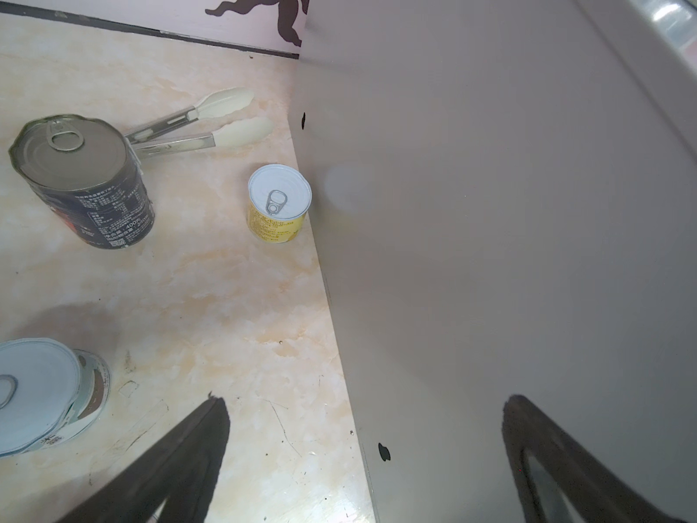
The side offset from the fingertips to the dark navy can near (85, 181) works out to 22.5 centimeters left.
Laterally, the yellow can near (279, 204) lies away from the gripper tips by 9.5 centimeters left.
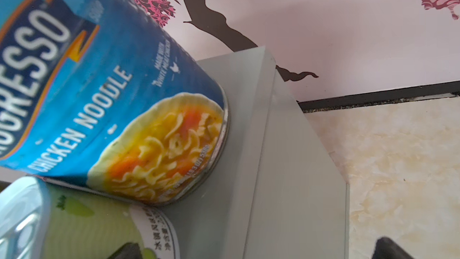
The side offset from the fingertips to the blue tin near (71, 78) works out to 5.7 centimeters left.
Laterally, the green-label tin near (82, 246) lies away from the gripper tips by 6.0 centimeters left.
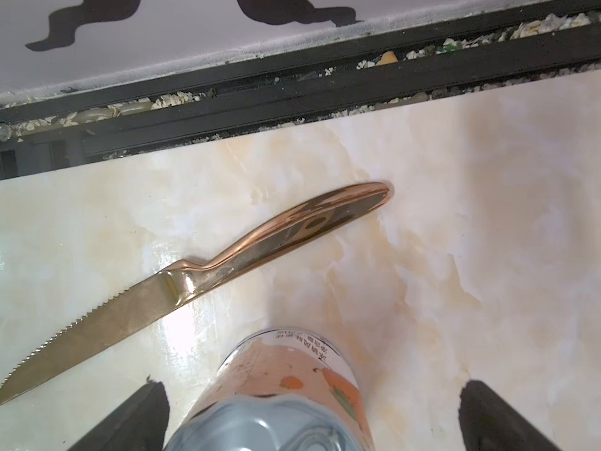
The side offset from the fingertips to the rose-gold serrated knife works out to 5.7 centimeters left.
Laterally, the peach-labelled can lies away from the gripper tips by 0.7 centimeters left.
